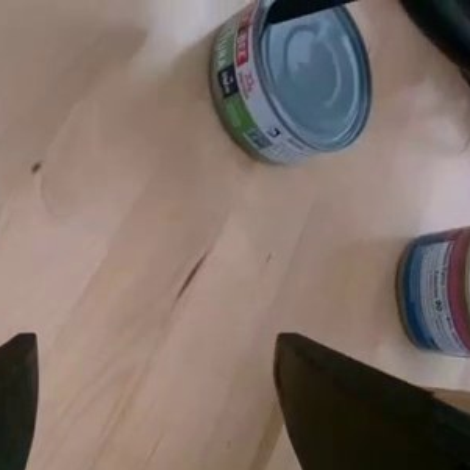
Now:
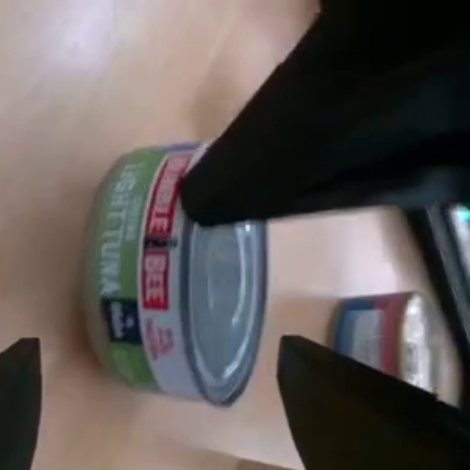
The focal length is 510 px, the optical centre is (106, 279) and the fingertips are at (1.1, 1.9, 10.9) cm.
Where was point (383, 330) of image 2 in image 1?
[450, 261]
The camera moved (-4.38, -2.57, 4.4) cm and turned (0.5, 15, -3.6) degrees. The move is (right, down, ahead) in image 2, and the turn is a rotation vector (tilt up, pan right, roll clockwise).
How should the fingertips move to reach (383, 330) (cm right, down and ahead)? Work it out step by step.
Match in image 1: (450, 261)
Lens distortion: small
Without the rotation = (450, 261) rotated by (-0.5, -15, 3.6) degrees = (282, 283)
Disparity in x = 282 - 383 = -101 px
Pixels from centre = 282 - 106 = 176 px
Depth = (focal length * move right - pixels from centre * move ahead) / disparity = (510 * (-4.38) - 176 * 4.4) / (-101) = (-2233.8 - 774.4) / (-101) = -3008.2 / (-101) = 29.8 cm
Right of the camera ~ 16.4 cm
Down from the camera ~ 3.0 cm
From the fingertips = (right, down, depth) - fingertips = (16.4, 3.0, 29.8) - (1.1, 1.9, 10.9) = (15.3, 1.1, 18.9) cm
Would closing now pinch that exact spot? no
